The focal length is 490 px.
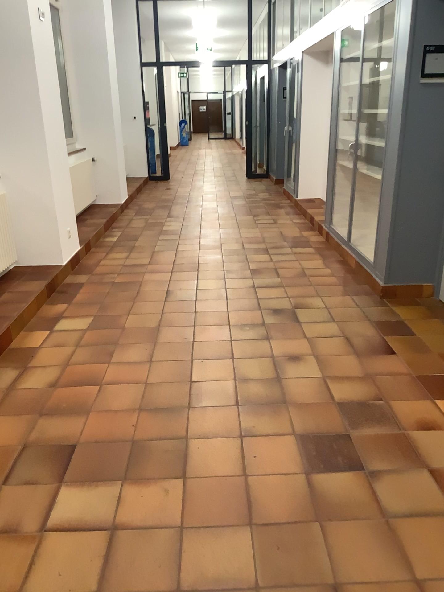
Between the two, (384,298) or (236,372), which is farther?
(384,298)

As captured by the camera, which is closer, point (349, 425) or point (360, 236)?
point (349, 425)

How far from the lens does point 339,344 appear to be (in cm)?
310

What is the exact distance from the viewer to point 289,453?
7.00 feet

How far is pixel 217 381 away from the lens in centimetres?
273

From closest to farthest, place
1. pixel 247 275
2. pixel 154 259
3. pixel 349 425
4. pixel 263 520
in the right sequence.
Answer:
pixel 263 520 → pixel 349 425 → pixel 247 275 → pixel 154 259

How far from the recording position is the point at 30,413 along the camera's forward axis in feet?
8.08

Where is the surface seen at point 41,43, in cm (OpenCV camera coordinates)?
(-147, -201, 403)

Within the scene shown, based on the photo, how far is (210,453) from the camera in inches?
84.8

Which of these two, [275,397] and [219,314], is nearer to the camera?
[275,397]

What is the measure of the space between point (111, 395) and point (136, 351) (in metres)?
0.51

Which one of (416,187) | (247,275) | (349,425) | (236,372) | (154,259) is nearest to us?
(349,425)

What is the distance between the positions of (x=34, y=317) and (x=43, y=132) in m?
1.62

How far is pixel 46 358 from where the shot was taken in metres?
3.01

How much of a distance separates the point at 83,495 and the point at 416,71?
328cm

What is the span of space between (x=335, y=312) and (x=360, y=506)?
1876mm

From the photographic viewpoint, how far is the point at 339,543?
168 cm

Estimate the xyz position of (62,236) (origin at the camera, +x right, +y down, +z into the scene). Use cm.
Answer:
(-144, -49, 449)

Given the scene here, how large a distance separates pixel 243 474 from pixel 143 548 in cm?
50

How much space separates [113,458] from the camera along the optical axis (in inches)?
84.0

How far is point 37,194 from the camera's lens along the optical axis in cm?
428

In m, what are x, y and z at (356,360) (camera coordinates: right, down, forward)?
(0.79, 0.42, 2.90)

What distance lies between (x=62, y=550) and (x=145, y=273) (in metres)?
3.03
